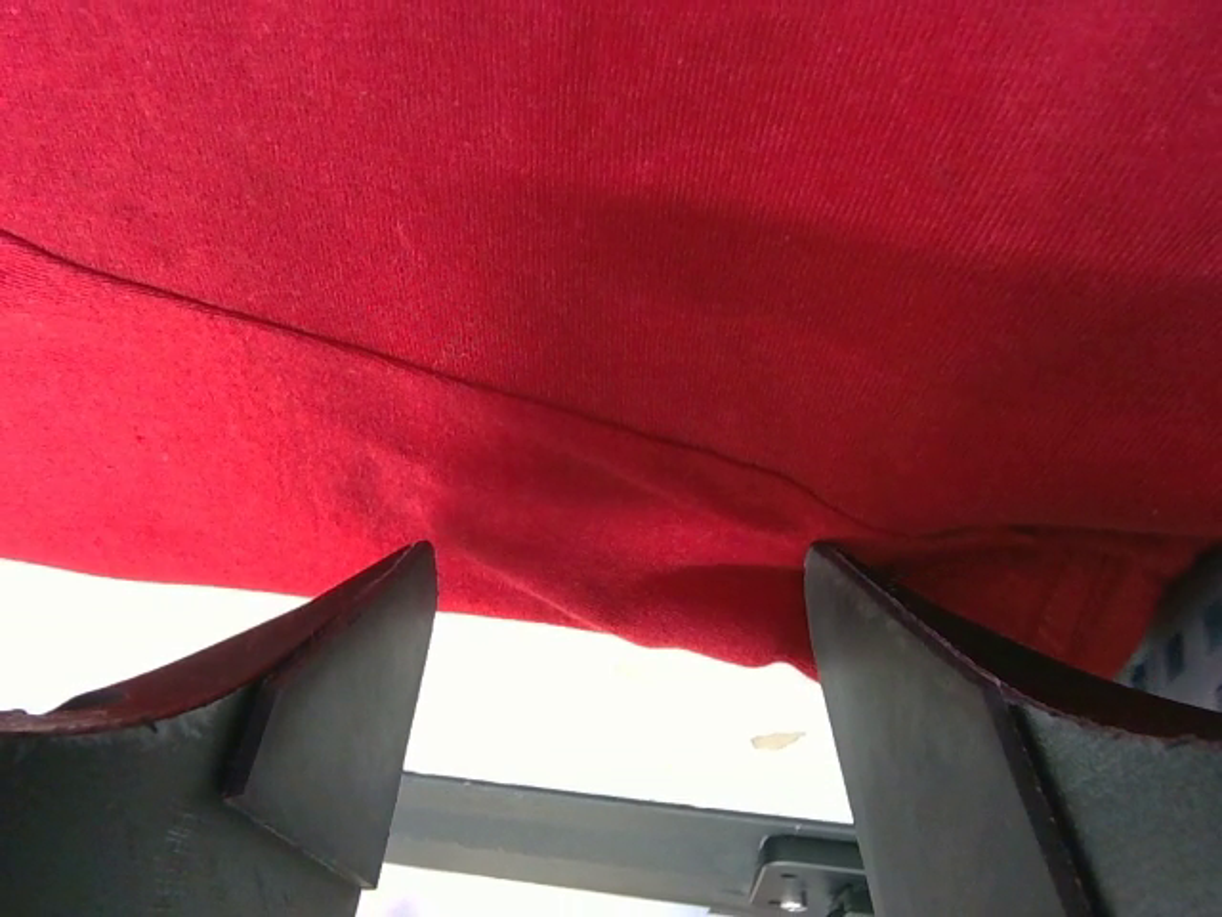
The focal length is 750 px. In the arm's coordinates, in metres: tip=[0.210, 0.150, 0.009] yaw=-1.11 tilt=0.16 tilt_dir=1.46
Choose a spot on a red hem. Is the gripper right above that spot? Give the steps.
Red hem: pixel (611, 554)
Going straight down, the gripper lands at: (619, 560)
Offset right in the image ≈ -0.001 m
Offset up in the image ≈ 0.003 m
Image right, in the arm's axes = (cos(yaw), sin(yaw)) = (cos(-1.11), sin(-1.11)) = (0.445, -0.896)
Image up, in the arm's axes = (-sin(yaw), cos(yaw)) = (0.896, 0.445)
Move = offset right × image right + offset up × image up = -0.001 × (0.445, -0.896) + 0.003 × (0.896, 0.445) = (0.002, 0.002) m
Target = tip + move = (0.210, 0.150) + (0.002, 0.002) = (0.212, 0.152) m
Length of the move = √(0.002² + 0.002²) = 0.003 m
Lined up (within 0.02 m)? 0.003 < 0.02, so yes
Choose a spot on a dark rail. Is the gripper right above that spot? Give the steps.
Dark rail: pixel (573, 822)
Going straight down, the gripper lands at: (619, 560)
Offset right in the image ≈ -0.020 m
Offset up in the image ≈ -0.181 m
Image right, in the arm's axes = (cos(yaw), sin(yaw)) = (cos(-1.11), sin(-1.11)) = (0.445, -0.896)
Image up, in the arm's axes = (-sin(yaw), cos(yaw)) = (0.896, 0.445)
Move = offset right × image right + offset up × image up = -0.020 × (0.445, -0.896) + (-0.181) × (0.896, 0.445) = (-0.171, -0.063) m
Target = tip + move = (0.210, 0.150) + (-0.171, -0.063) = (0.039, 0.087) m
Length of the move = √((-0.171)² + (-0.063)²) = 0.182 m
Lined up (within 0.02 m)? 0.182 ≥ 0.02, so no
